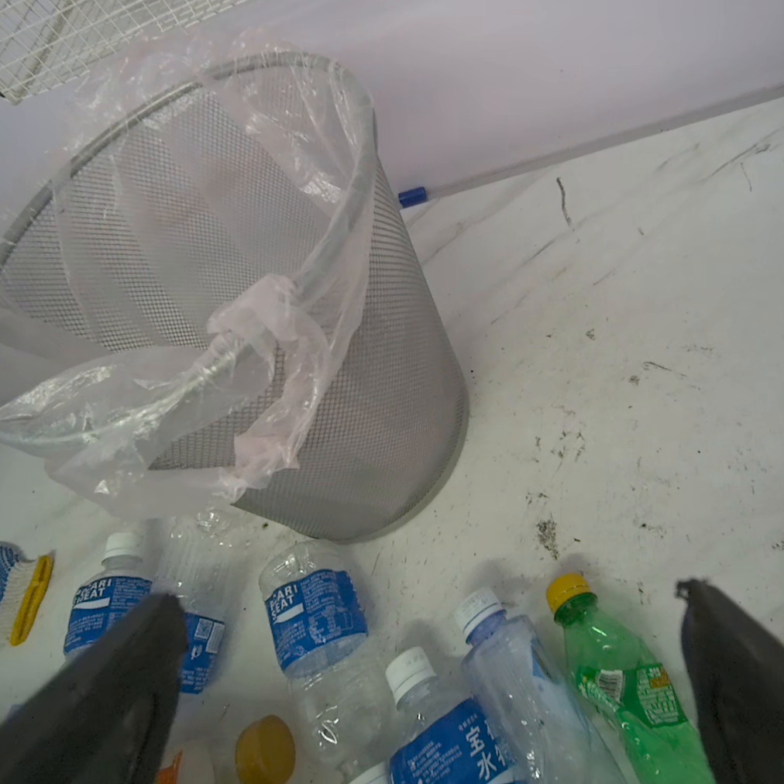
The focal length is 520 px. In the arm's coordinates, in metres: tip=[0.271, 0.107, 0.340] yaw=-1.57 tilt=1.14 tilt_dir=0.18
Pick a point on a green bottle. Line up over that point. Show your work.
Green bottle: at (617, 672)
Where the gripper would land: (591, 693)
Gap right in the image ≈ 0.015 m
Gap up in the image ≈ 0.011 m
Image right, in the arm's axes = (cos(yaw), sin(yaw)) = (cos(-1.57), sin(-1.57)) = (0.001, -1.000)
Image up, in the arm's axes = (-sin(yaw), cos(yaw)) = (1.000, 0.001)
Move = gap right × image right + gap up × image up = 0.015 × (0.001, -1.000) + 0.011 × (1.000, 0.001) = (0.011, -0.015) m
Target = tip + move = (0.271, 0.107) + (0.011, -0.015) = (0.282, 0.092) m
Distance to move = √(0.011² + (-0.015)²) = 0.019 m
Lined up to begin with (within 0.02 m)? 0.019 < 0.02, so yes
